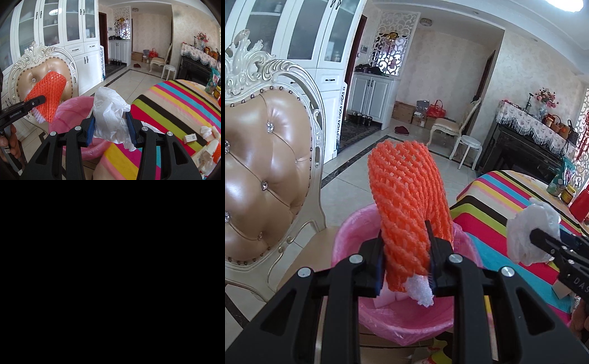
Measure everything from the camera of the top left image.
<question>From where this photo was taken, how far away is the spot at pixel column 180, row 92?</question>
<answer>41.7 cm</answer>
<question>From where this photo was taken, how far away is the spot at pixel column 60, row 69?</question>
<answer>48.5 cm</answer>
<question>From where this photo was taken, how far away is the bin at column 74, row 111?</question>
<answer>36.8 cm</answer>
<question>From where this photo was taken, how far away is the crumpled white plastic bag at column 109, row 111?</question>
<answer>11.0 cm</answer>
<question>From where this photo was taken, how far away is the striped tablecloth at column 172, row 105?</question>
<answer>33.6 cm</answer>
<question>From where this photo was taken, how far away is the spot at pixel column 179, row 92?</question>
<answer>41.3 cm</answer>
